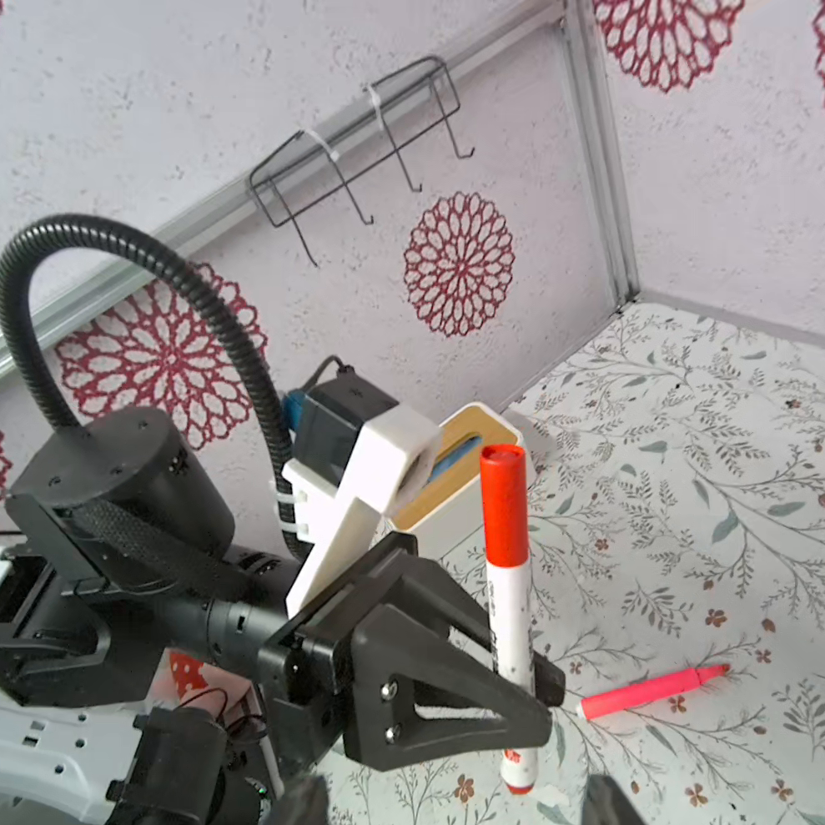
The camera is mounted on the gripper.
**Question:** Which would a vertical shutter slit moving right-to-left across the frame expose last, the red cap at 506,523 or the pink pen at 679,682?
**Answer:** The red cap

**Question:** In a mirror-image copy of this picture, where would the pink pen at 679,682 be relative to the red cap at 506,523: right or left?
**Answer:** Left

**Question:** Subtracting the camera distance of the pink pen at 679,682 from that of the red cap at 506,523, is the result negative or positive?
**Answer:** Negative

